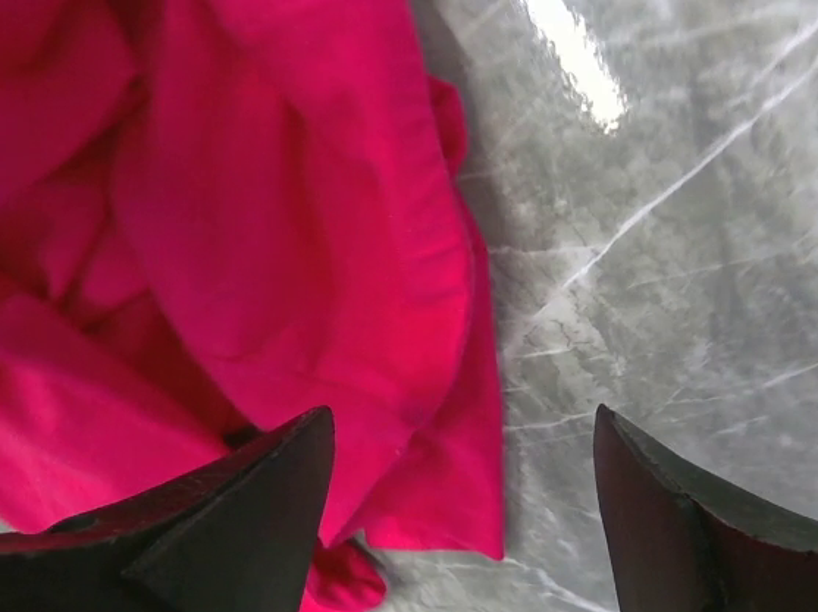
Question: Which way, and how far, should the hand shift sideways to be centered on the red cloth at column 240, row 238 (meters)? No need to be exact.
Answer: Left by 0.07 m

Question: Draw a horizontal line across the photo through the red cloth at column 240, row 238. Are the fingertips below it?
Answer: Yes

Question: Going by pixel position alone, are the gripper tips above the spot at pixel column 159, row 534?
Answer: Yes

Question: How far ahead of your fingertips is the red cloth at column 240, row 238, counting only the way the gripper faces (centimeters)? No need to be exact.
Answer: 5 cm

